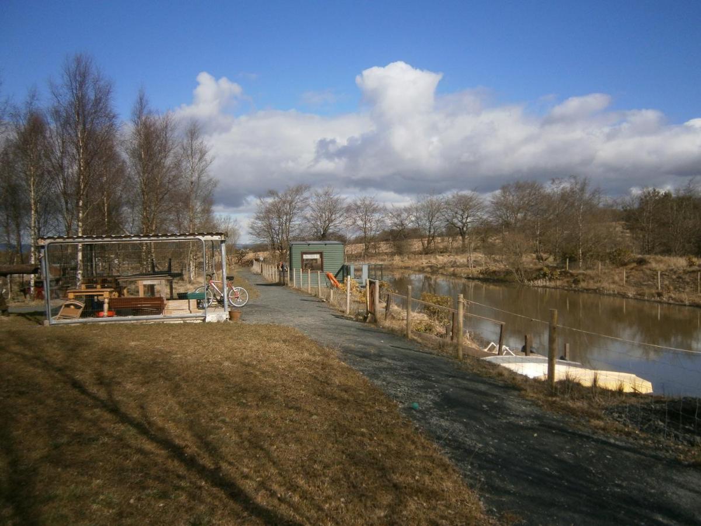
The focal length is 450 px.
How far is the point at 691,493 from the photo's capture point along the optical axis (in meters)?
3.68

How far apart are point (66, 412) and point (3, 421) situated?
0.50m

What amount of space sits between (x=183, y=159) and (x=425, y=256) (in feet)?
111

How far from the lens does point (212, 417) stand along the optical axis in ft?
15.2

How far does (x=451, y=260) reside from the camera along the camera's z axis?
48.7 meters

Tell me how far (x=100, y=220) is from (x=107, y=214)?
0.51 metres

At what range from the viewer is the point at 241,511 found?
10.0 ft

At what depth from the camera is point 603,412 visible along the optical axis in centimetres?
559

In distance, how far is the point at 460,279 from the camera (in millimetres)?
39375

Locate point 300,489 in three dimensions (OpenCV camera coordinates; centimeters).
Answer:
(-38, 172, 342)

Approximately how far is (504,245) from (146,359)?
35.3 meters

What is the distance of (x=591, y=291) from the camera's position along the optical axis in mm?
29078

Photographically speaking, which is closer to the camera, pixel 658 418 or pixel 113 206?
pixel 658 418

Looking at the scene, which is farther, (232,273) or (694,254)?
(232,273)

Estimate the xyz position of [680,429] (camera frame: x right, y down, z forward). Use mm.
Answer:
(3724, 1877, 5094)

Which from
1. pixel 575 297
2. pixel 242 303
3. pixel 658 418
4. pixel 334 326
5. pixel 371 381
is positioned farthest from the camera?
pixel 575 297

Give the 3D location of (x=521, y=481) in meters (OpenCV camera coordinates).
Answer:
(1.44, 1.83, 3.78)

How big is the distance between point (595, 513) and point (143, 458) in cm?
350

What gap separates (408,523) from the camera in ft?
10.1

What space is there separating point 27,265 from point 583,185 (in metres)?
41.7

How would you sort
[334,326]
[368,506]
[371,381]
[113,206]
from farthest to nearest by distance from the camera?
[113,206] → [334,326] → [371,381] → [368,506]

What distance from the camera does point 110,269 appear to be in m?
15.8
